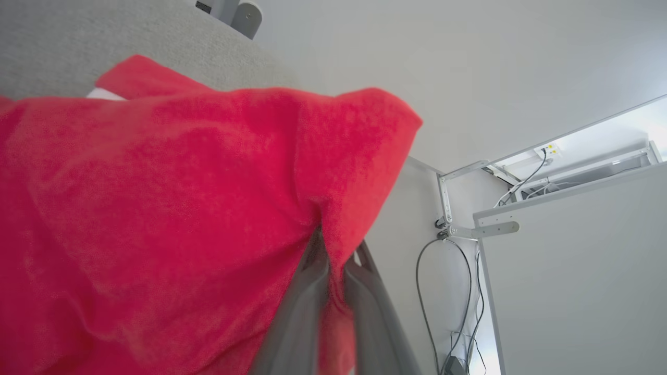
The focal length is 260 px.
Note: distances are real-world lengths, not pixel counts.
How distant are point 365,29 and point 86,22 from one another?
0.46 meters

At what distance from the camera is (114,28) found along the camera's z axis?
0.20 m

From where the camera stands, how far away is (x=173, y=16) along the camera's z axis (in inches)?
9.69

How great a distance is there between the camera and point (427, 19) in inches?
19.24

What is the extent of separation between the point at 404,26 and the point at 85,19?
0.50 m

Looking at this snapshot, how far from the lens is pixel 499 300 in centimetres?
76.0

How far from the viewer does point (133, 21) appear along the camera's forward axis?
0.706 ft

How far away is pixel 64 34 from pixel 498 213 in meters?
1.03

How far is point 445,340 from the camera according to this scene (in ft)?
2.72

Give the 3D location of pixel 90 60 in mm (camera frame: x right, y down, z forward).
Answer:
(-179, -95, 181)

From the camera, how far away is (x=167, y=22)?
23.9cm

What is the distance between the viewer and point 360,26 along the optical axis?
512 mm

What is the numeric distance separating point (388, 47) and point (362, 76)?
3.71 inches

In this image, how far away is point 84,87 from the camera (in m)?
0.17

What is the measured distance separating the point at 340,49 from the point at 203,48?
371 mm

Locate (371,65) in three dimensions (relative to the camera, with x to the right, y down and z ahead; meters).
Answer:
(0.090, -0.283, 0.594)

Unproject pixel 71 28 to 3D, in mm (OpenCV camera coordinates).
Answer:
(-195, -119, 178)
